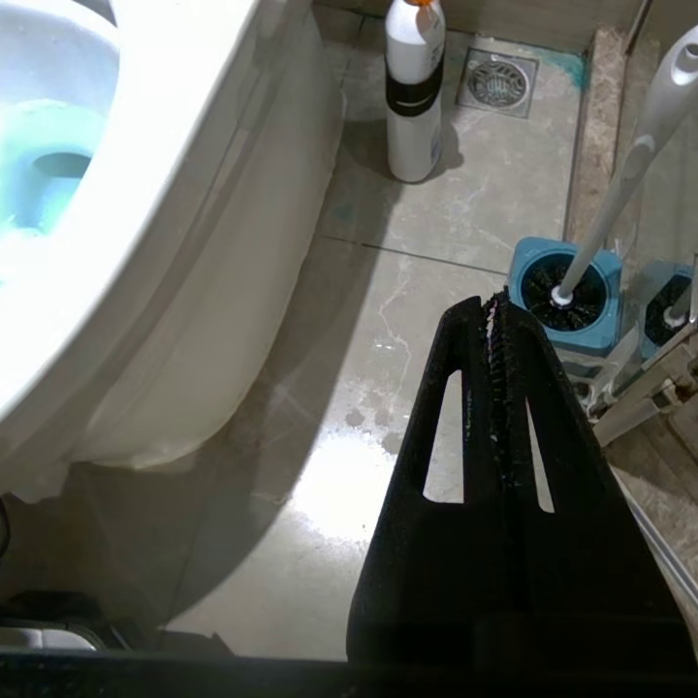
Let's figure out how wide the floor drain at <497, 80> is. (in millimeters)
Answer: approx. 93 millimeters
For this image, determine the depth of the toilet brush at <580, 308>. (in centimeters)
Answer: approx. 56.7 centimeters
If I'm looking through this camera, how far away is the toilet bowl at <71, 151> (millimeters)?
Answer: approx. 539 millimeters
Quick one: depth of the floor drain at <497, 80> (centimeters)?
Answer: approx. 86.3 centimeters
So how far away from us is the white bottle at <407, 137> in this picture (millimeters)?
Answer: approx. 722 millimeters
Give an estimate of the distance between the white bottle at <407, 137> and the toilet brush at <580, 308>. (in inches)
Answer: approx. 12.0 inches
